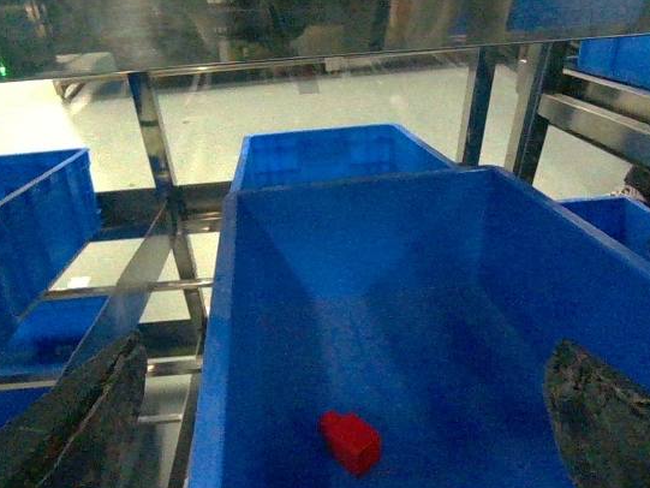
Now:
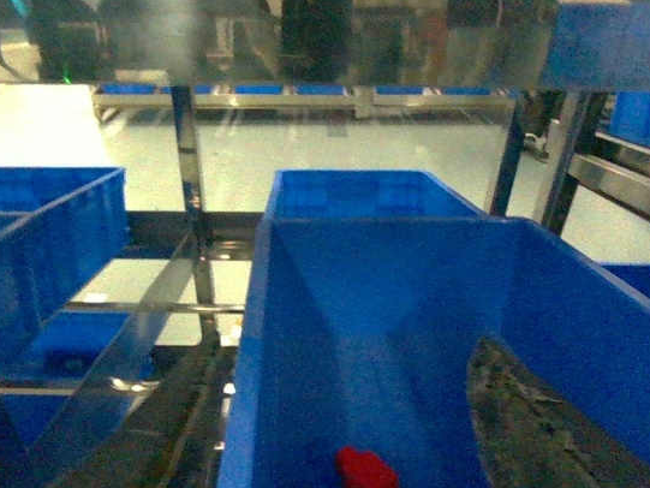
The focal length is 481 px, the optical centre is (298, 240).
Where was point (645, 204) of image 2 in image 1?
[615, 142]
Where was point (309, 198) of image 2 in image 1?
[280, 163]
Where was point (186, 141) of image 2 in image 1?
[147, 115]
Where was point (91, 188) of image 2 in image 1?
[53, 174]
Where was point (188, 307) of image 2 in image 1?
[168, 284]
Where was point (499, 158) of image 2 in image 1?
[468, 104]
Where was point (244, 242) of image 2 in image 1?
[219, 212]
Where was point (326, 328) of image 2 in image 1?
[305, 294]
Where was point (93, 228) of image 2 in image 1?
[61, 215]
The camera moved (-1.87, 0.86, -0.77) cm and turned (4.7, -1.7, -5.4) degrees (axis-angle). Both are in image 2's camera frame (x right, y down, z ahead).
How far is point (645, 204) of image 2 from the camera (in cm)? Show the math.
Same point in image 1: (615, 142)
Lens distortion: small
With the camera's turn undone = (615, 142) rotated by (-4.7, 1.7, 5.4) degrees = (638, 212)
Disparity in y = 212 − 204 = 8 px, too small to triangulate
Depth ≈ 74.9 cm
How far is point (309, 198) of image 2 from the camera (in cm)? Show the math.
Same point in image 1: (280, 163)
Lens distortion: small
With the camera's turn undone = (280, 163) rotated by (-4.7, 1.7, 5.4) degrees = (300, 202)
Disparity in x = 300 − 309 = -9 px, too small to triangulate
Depth ≈ 103.3 cm
